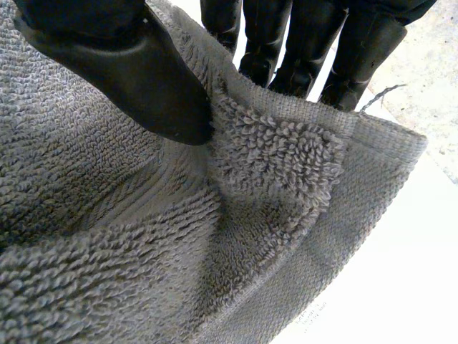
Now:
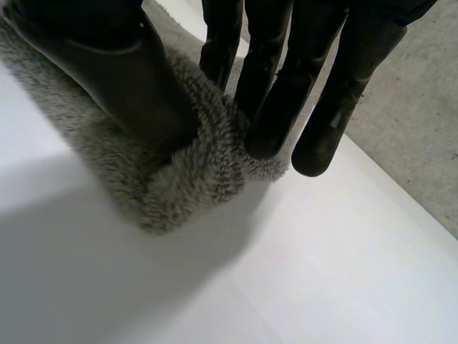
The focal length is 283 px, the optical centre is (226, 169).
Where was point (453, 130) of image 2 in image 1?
out of view
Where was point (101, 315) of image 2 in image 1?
out of view
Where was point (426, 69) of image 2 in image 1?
out of view
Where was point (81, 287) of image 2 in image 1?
out of view
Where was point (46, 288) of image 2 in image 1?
out of view
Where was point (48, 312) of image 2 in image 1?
out of view
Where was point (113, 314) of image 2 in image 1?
out of view
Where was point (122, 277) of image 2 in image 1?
out of view
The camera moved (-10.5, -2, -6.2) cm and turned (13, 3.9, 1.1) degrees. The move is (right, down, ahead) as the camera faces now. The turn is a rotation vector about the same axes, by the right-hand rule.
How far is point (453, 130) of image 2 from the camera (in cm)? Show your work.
In image 1: out of view, so can't triangulate
Depth by eye ≈ 50.9 cm
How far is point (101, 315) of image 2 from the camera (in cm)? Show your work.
In image 1: out of view, so can't triangulate
Depth by eye ≈ 18.9 cm
